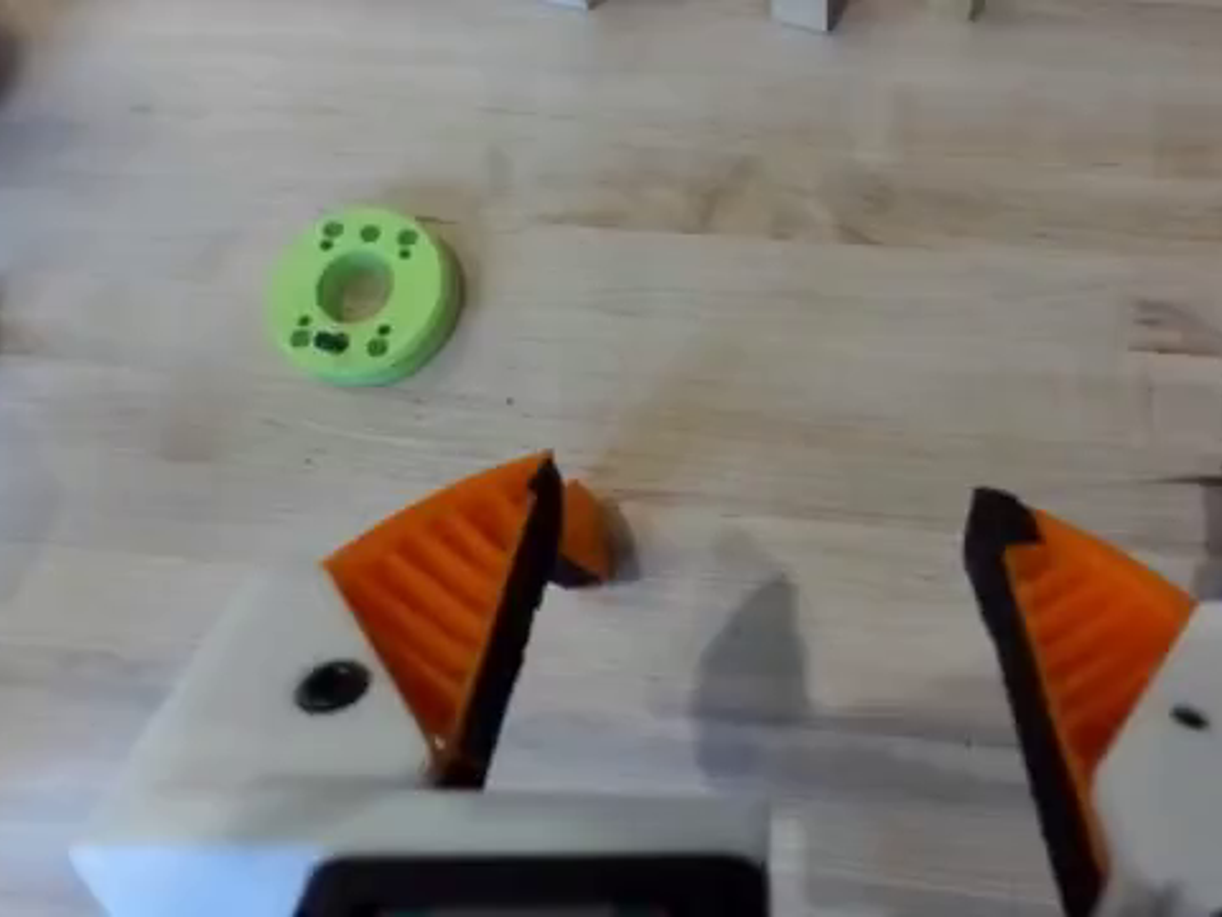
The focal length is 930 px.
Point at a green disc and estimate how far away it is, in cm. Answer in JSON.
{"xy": [365, 281], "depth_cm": 46.1}
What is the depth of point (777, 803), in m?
0.384
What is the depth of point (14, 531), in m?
0.443
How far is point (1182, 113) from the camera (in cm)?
45.5
